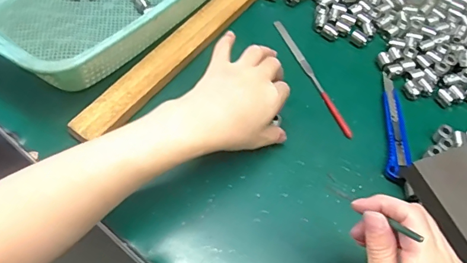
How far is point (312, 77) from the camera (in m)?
0.483
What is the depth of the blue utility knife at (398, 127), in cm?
45.2
